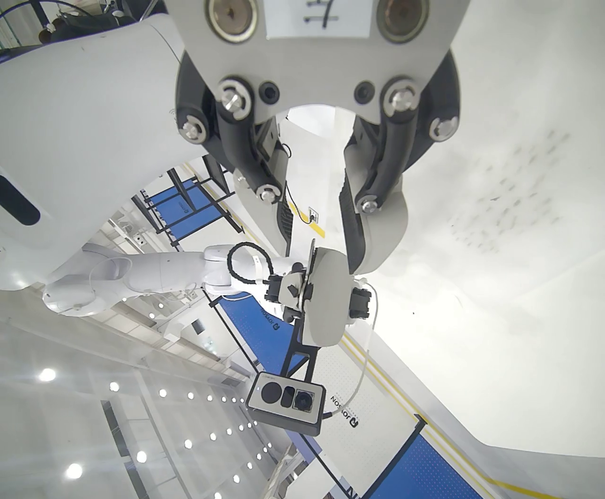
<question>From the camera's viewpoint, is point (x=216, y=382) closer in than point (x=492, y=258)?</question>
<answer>no</answer>
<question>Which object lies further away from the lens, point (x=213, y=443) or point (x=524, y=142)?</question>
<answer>Point (x=213, y=443) lies farther out.</answer>
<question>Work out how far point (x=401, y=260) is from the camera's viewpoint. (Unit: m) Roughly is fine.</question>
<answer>0.4 m, roughly.</answer>
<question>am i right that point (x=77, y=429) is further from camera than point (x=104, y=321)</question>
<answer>no</answer>
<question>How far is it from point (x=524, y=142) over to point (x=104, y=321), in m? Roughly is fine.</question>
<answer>It's about 6.5 m.</answer>
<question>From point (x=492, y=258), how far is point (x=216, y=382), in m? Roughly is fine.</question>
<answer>That's roughly 7.5 m.</answer>
